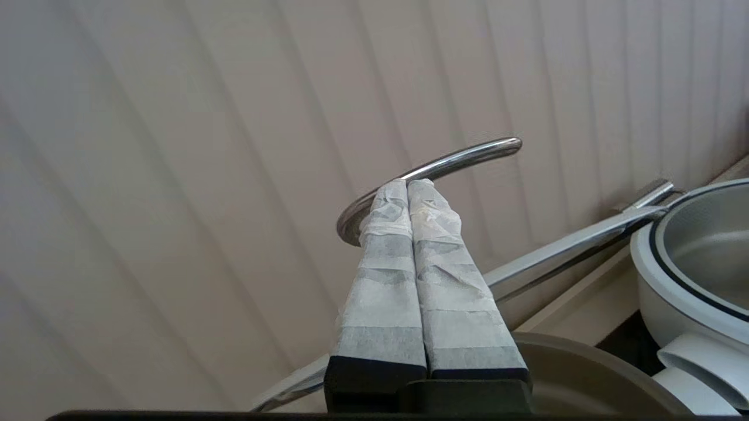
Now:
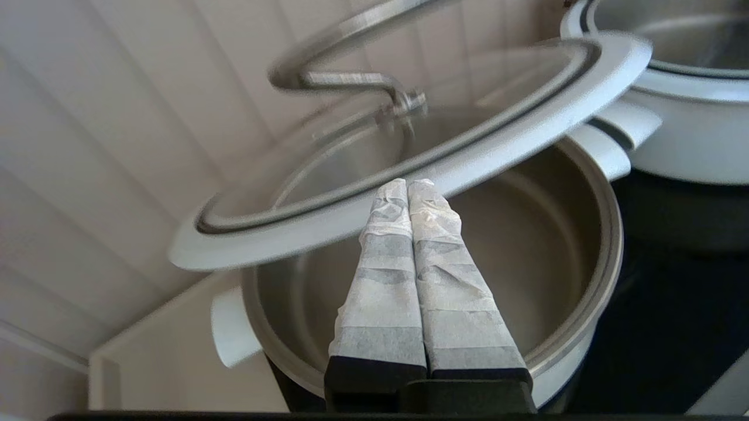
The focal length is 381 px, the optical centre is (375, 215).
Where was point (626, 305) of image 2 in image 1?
out of view
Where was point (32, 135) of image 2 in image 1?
[162, 376]
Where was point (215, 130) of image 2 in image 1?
[309, 352]
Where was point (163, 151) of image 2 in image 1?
[262, 376]
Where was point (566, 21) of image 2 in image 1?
[635, 242]
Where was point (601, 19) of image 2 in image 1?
[669, 240]
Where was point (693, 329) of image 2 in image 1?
out of view
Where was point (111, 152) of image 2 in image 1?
[219, 382]
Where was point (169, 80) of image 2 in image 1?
[280, 318]
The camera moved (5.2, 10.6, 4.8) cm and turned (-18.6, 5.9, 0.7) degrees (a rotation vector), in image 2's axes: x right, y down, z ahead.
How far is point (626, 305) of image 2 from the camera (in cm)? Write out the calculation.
Same point in image 1: out of view, so can't triangulate
Depth by eye ≈ 34.2 cm
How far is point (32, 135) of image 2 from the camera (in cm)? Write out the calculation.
Same point in image 1: (162, 376)
Lens distortion: small
Without the rotation = (162, 376) rotated by (18.6, -5.9, -0.7) degrees = (129, 252)
Disparity in y = 252 − 135 = 117 px
Pixels from centre = 252 − 215 = 37 px
Depth = (focal length × move down − pixels from centre × move ahead) ÷ disparity = (381 × 10.6 − 37 × 4.8) ÷ 117 = (4038.6 − 177.6) ÷ 117 = 3861 ÷ 117 = 33.0 cm
